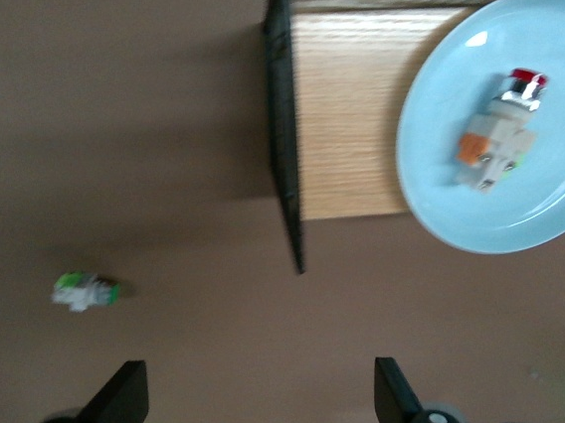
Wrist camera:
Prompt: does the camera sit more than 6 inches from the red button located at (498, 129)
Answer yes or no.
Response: Yes

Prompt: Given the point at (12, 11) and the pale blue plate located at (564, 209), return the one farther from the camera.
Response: That would be the point at (12, 11).

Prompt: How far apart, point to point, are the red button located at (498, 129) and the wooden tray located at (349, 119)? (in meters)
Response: Close to 0.105 meters.

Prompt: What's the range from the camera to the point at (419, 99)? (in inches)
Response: I'd say 10.5 inches.

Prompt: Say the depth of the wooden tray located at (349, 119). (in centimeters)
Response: Close to 27.3 centimeters.

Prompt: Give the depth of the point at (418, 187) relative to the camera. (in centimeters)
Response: I'd say 28.9 centimeters.

